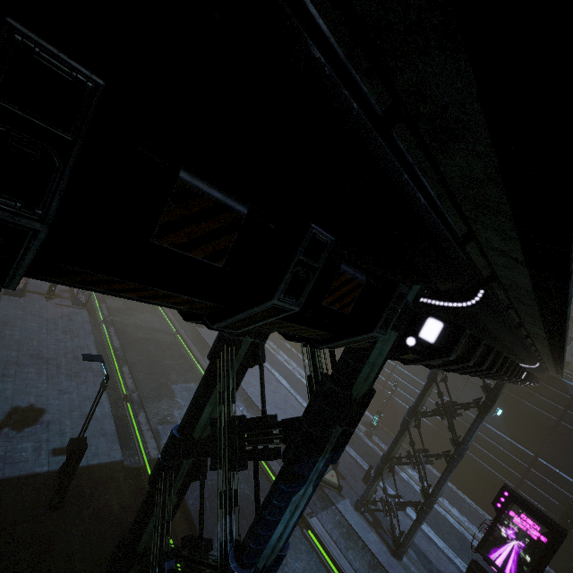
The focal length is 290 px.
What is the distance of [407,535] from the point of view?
14.1 metres

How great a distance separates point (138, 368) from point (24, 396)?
795 centimetres

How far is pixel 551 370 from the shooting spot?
21.2 metres

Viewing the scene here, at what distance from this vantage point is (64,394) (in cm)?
1419

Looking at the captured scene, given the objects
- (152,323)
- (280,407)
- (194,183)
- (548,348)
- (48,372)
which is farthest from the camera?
(152,323)

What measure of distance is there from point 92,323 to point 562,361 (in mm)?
29005

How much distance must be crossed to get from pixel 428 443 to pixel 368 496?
13395 mm

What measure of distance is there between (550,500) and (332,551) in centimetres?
1802

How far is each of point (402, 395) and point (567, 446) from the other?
11.7m

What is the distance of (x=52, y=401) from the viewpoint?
13461 mm

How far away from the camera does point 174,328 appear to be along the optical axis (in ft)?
97.3

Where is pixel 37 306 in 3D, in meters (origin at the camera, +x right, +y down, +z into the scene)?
(-17.60, 1.42, 20.22)

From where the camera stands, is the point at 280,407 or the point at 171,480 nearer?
the point at 171,480

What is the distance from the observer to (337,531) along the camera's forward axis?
1489cm

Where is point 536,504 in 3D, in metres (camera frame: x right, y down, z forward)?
(17.99, 15.67, 20.59)

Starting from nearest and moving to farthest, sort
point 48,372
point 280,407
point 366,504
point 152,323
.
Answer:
point 48,372 → point 366,504 → point 280,407 → point 152,323

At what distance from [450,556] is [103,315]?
29.0m

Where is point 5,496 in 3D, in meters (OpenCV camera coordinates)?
(-9.09, 6.80, 9.27)

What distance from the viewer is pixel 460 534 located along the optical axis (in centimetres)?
1841

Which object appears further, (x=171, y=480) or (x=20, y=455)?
(x=20, y=455)

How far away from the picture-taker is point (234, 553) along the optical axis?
422 cm

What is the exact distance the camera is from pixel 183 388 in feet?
69.4

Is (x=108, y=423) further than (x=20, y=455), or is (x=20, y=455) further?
(x=108, y=423)
